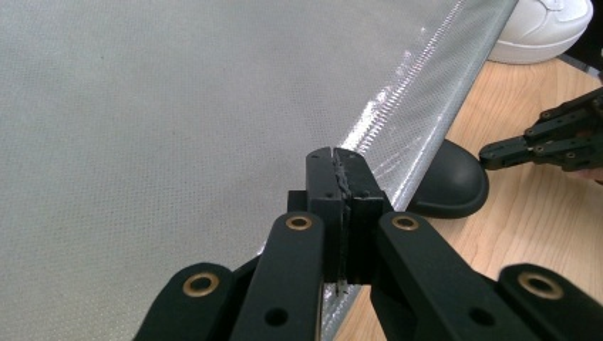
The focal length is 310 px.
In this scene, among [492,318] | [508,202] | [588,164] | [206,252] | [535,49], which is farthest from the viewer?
[535,49]

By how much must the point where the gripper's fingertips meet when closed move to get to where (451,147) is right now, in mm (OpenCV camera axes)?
(140, -26, 196)

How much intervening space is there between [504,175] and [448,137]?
7.4cm

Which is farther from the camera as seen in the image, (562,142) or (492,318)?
(562,142)

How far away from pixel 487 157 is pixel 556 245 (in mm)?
129

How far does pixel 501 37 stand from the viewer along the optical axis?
39.4 cm

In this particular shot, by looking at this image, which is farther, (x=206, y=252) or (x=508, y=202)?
(x=508, y=202)

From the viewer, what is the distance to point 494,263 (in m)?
0.30

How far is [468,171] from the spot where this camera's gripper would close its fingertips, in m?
0.24

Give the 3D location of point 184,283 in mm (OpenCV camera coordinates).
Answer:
(-23, 22, 60)

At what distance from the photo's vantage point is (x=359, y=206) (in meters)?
0.09

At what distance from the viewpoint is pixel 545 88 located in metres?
0.41

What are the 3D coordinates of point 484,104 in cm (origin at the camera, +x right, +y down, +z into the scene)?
(23.2, -8.4, 39.1)

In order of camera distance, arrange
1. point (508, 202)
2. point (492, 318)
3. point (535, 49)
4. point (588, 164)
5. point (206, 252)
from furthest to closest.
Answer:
point (535, 49) > point (508, 202) > point (588, 164) > point (206, 252) > point (492, 318)

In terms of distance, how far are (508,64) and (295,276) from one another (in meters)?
0.49

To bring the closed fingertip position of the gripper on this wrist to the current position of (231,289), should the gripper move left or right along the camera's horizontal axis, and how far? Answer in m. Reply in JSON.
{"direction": "left", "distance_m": 0.023}

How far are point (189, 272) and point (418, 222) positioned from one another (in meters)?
0.05

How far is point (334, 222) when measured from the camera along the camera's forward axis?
0.08 metres

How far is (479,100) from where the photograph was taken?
0.39 meters

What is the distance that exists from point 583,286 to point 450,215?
0.516ft

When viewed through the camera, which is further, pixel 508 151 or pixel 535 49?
pixel 535 49

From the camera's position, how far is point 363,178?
0.10 m

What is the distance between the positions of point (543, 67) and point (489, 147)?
23.6cm

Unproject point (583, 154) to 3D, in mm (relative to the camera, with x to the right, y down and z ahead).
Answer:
(239, -14, 259)

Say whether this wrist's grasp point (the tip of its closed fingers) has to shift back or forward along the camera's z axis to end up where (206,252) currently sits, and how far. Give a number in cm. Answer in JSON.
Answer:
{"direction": "forward", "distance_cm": 4.2}

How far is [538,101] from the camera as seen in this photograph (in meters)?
0.40

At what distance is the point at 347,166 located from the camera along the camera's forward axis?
0.10 metres
